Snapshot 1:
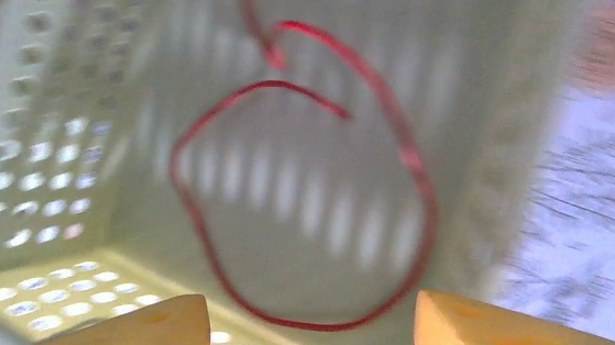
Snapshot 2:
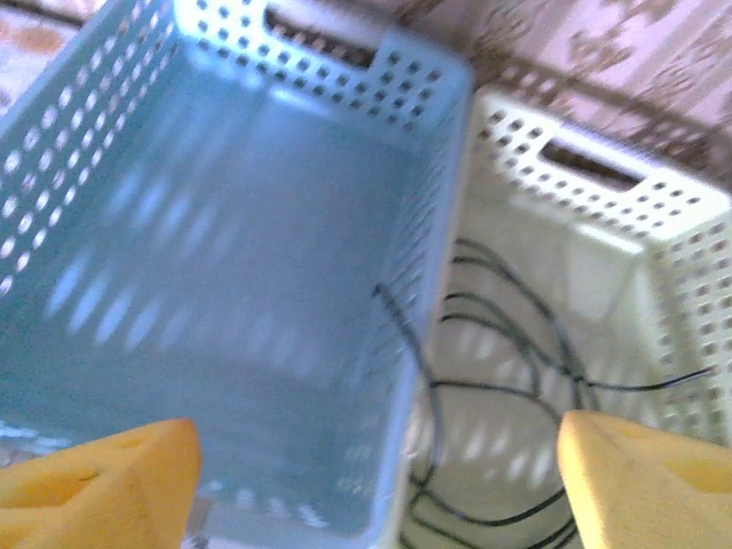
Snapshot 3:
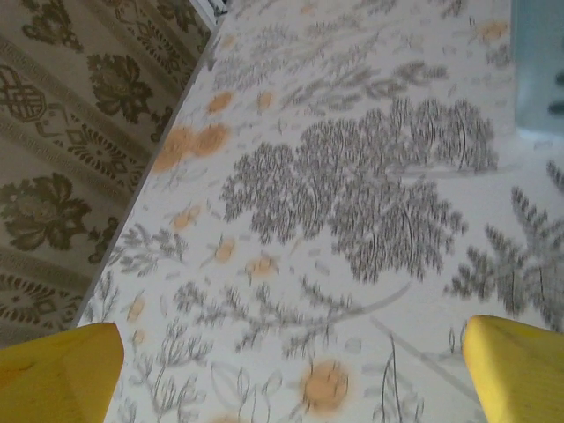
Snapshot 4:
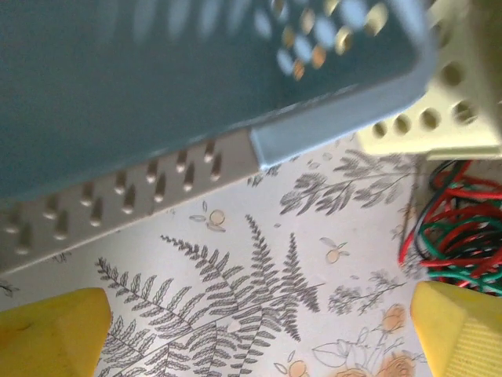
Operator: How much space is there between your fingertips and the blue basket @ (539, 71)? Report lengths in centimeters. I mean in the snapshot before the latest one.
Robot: approximately 12.2 cm
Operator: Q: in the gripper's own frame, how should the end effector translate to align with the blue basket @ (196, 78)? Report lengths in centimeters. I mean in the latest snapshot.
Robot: left by 3.0 cm, then up by 5.5 cm
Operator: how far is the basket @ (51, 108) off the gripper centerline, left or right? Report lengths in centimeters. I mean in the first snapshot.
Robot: left by 12.6 cm
